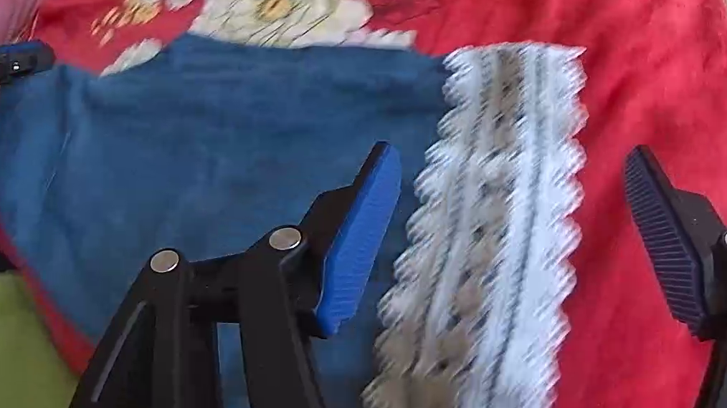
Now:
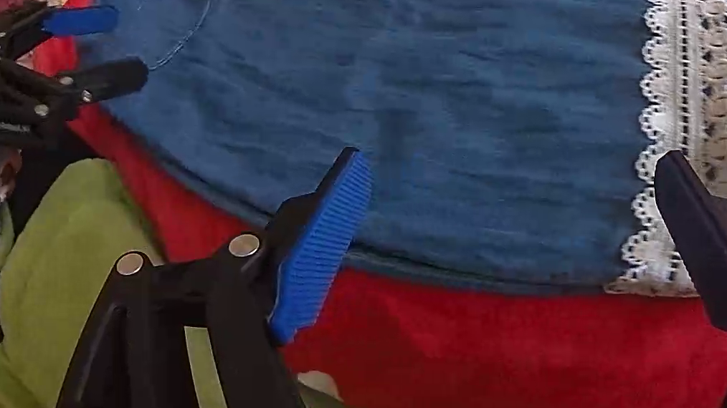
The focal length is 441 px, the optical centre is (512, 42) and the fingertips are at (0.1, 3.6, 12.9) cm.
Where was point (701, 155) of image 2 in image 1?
[435, 348]
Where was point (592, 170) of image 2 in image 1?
[336, 350]
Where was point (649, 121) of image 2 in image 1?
[391, 304]
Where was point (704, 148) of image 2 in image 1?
[441, 340]
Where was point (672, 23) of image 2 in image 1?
[448, 187]
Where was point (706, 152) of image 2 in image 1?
[442, 345]
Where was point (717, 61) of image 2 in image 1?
[486, 241]
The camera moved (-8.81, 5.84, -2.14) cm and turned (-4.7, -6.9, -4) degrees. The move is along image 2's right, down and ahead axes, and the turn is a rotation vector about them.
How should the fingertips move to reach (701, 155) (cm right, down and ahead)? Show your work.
Same point in image 1: (435, 348)
Lens distortion: too large to triangulate
Depth ≈ 16.1 cm
Right of the camera ≈ 7.6 cm
Down from the camera ≈ 4.5 cm
Offset = (right, down, depth) − fingertips = (7.6, 4.5, 16.1) − (0.1, 3.6, 12.9) = (7.5, 0.9, 3.2) cm
Between the fingers? no
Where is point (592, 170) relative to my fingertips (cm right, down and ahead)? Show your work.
Same point in image 1: (336, 350)
Lens distortion: too large to triangulate
Depth ≈ 17.0 cm
Right of the camera ≈ 3.2 cm
Down from the camera ≈ 5.1 cm
Offset = (right, down, depth) − fingertips = (3.2, 5.1, 17.0) − (0.1, 3.6, 12.9) = (3.1, 1.5, 4.1) cm
Between the fingers? no
